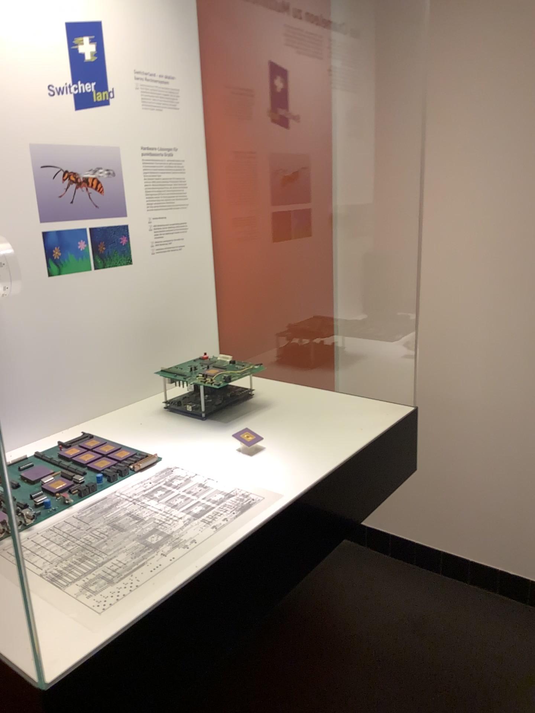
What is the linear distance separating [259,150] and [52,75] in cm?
70

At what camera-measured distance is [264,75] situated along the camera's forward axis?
66.4 inches

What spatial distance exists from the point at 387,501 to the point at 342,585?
0.34 metres

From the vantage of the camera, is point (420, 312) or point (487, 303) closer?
point (487, 303)

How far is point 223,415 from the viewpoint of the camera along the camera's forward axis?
1298 millimetres

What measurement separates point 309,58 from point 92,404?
1274mm

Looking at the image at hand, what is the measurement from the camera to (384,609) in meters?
1.96

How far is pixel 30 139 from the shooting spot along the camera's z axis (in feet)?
3.57

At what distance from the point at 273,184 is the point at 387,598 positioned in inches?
56.2

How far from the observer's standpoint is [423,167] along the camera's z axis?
73.3 inches

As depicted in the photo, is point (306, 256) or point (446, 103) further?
point (306, 256)

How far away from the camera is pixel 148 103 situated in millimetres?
1292

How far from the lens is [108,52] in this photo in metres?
1.22

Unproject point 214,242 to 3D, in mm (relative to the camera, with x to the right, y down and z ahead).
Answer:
(-140, -287, 1591)

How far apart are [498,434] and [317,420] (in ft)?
3.05

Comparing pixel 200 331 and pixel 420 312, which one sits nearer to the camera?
pixel 200 331

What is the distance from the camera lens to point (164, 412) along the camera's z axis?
1340 mm

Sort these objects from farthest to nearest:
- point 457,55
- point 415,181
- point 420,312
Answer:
point 420,312 → point 457,55 → point 415,181

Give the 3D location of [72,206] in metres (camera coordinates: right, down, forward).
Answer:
(-0.40, -0.29, 1.20)

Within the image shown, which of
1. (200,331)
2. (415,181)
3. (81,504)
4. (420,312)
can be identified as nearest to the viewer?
(81,504)

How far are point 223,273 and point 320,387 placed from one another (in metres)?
0.42

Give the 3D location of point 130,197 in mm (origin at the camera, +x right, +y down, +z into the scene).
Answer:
(-279, -311, 1216)

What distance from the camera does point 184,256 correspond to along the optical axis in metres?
1.48
